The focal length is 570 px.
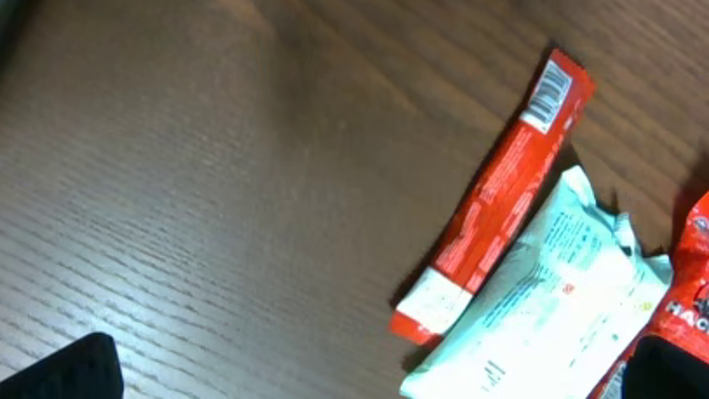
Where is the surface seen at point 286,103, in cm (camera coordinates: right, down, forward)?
(-3.1, -4.4, 25.6)

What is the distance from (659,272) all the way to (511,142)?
0.10 meters

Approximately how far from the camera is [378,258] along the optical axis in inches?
10.66

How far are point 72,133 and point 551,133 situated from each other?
215mm

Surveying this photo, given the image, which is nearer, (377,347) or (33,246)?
(33,246)

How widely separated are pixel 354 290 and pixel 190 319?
0.07 metres

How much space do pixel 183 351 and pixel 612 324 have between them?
199 millimetres

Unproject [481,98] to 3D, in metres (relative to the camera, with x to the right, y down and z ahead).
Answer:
(0.062, -0.049, 0.271)

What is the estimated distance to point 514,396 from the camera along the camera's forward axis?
10.49 inches

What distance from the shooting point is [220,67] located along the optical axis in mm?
250

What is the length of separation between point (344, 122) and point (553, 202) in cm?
10.4

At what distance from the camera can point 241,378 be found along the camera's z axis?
0.27 metres

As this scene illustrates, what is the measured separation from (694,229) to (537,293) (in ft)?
0.30

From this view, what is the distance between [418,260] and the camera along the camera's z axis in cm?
27.4

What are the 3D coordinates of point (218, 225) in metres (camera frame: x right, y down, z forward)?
(-0.061, 0.011, 0.257)

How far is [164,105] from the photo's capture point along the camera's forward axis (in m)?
0.25

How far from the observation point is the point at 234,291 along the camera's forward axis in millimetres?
261

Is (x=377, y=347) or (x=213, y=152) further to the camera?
(x=377, y=347)

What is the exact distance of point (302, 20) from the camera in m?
0.25

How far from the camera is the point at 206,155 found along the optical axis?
9.96 inches
